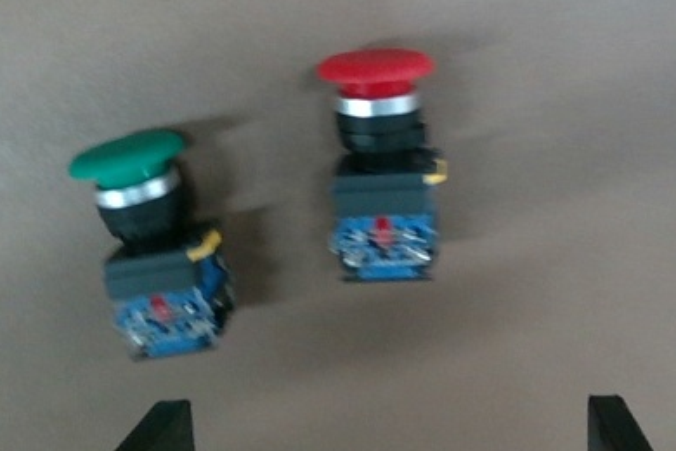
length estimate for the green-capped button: 36 millimeters.
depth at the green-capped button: 224 millimeters.
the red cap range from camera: 215 millimeters.
